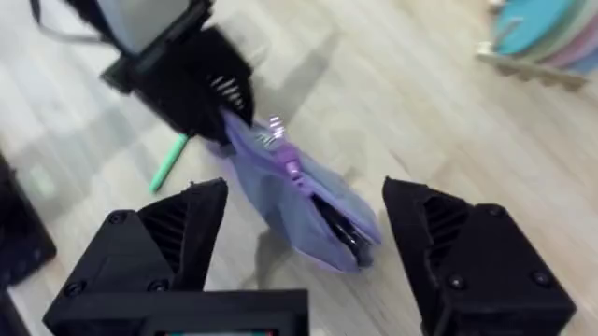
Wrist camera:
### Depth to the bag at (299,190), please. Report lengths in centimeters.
29.0 centimetres

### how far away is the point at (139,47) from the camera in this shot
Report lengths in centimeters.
24.1 centimetres

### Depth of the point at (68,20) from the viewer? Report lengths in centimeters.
46.5 centimetres

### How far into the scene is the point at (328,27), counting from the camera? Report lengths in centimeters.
43.7 centimetres

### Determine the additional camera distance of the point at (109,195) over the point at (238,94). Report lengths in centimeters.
9.0 centimetres

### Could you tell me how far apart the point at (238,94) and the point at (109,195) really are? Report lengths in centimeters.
21.9 centimetres

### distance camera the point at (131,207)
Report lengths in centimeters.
40.4 centimetres

